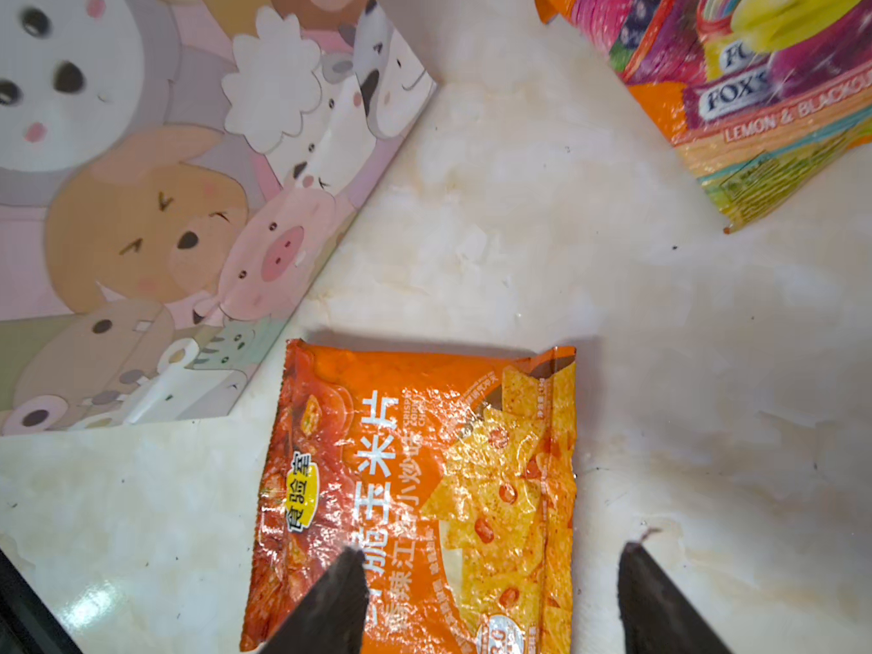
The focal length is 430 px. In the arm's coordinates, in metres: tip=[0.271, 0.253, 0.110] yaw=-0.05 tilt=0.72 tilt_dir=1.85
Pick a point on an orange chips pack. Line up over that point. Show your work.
Orange chips pack: pixel (418, 459)
Spot straight below the gripper: (552, 506)
Error right in the picture ≈ -0.059 m
Error up in the picture ≈ 0.016 m
Picture right, in the arm's axes = (cos(yaw), sin(yaw)) = (cos(-0.05), sin(-0.05)) = (0.999, -0.050)
Picture up, in the arm's axes = (-sin(yaw), cos(yaw)) = (0.050, 0.999)
Move = error right * picture right + error up * picture up = -0.059 * (0.999, -0.050) + 0.016 * (0.050, 0.999) = (-0.058, 0.019) m
Goal = tip + move = (0.271, 0.253) + (-0.058, 0.019) = (0.213, 0.272) m
Length of the move = sqrt((-0.058)^2 + 0.019^2) = 0.061 m
Lined up to begin with (within 0.02 m)? 0.061 >= 0.02, so no
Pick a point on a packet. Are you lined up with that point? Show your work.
Packet: pixel (774, 56)
Spot straight below the gripper: (552, 506)
Error right in the picture ≈ 0.093 m
Error up in the picture ≈ 0.164 m
Picture right, in the arm's axes = (cos(yaw), sin(yaw)) = (cos(-0.05), sin(-0.05)) = (0.999, -0.050)
Picture up, in the arm's axes = (-sin(yaw), cos(yaw)) = (0.050, 0.999)
Move = error right * picture right + error up * picture up = 0.093 * (0.999, -0.050) + 0.164 * (0.050, 0.999) = (0.101, 0.159) m
Goal = tip + move = (0.271, 0.253) + (0.101, 0.159) = (0.372, 0.412) m
Length of the move = sqrt(0.101^2 + 0.159^2) = 0.188 m
Lined up (within 0.02 m)? 0.188 >= 0.02, so no
